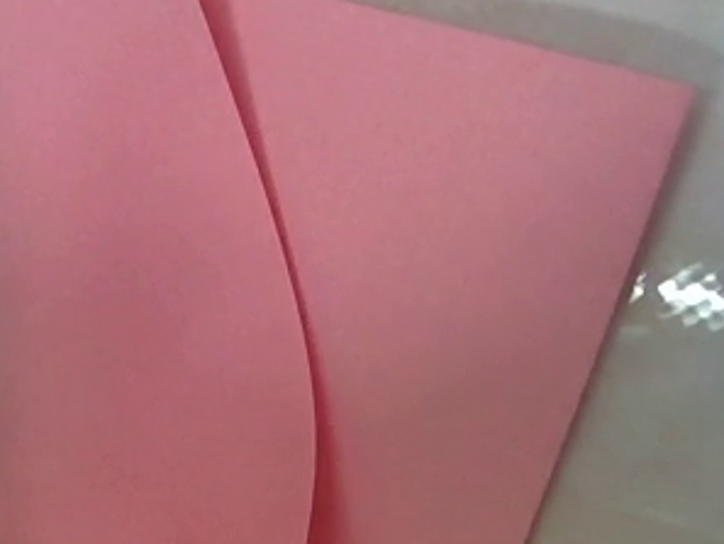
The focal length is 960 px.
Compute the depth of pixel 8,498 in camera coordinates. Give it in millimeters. 101 mm
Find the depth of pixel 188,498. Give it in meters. 0.091 m
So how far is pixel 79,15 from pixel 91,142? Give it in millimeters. 12 mm
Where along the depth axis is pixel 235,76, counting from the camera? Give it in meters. 0.088 m
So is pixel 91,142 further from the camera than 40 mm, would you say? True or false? true
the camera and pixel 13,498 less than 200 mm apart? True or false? true
